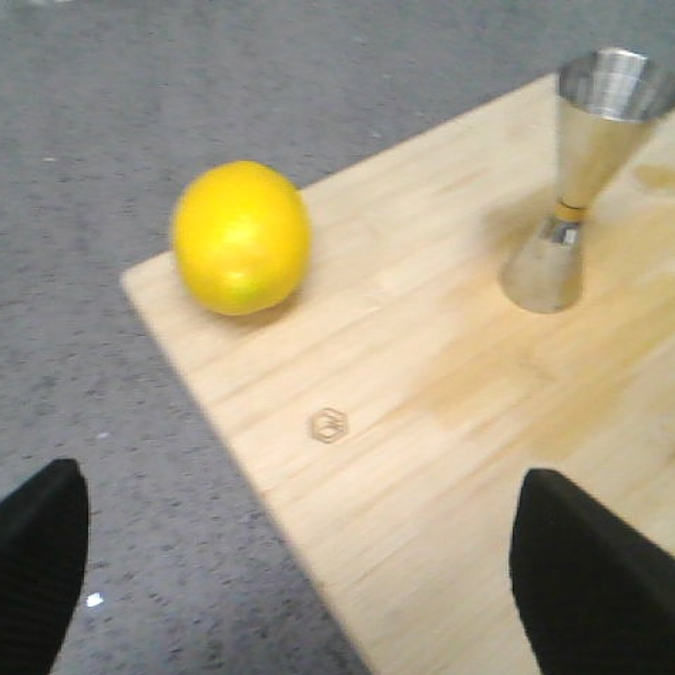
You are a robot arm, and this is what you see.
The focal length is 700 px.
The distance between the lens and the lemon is 30.1 centimeters.
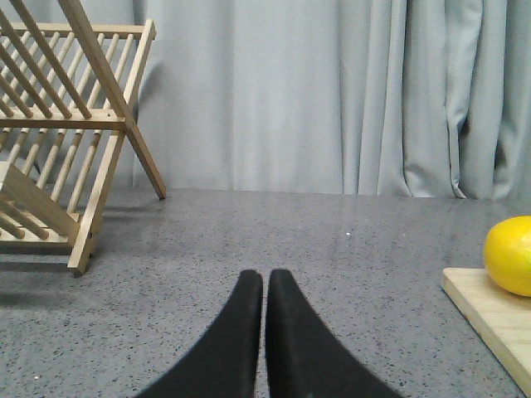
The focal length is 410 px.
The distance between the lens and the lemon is 32.0 centimeters.
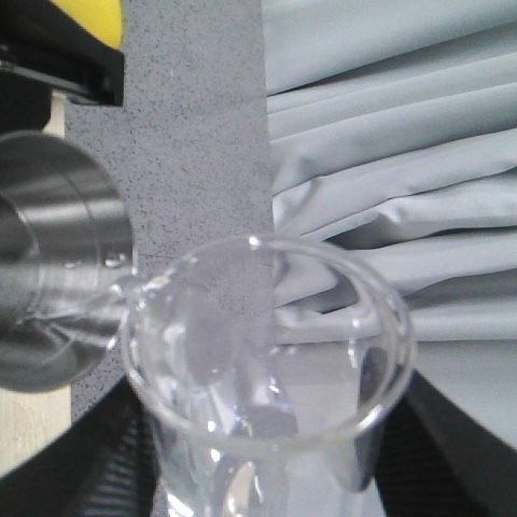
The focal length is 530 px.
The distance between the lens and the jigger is 11.6 centimeters.
